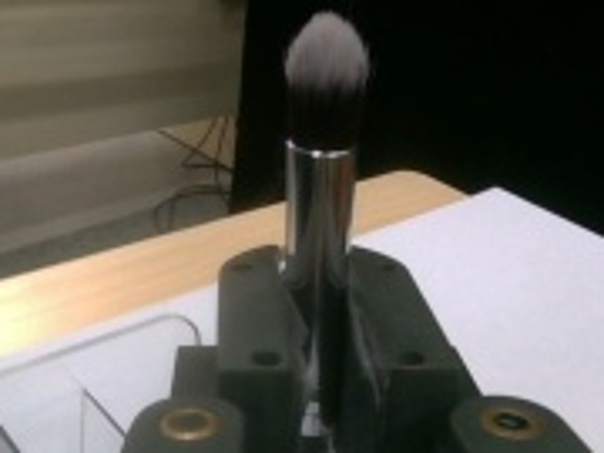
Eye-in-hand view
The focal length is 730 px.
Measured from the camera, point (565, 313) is 54cm away.
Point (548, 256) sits 62cm from the camera.
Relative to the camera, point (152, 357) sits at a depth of 28cm.
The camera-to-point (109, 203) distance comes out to 204cm.
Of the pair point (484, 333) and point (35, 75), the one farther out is point (35, 75).
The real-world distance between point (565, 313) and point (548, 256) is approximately 9cm.
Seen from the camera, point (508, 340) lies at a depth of 50cm.
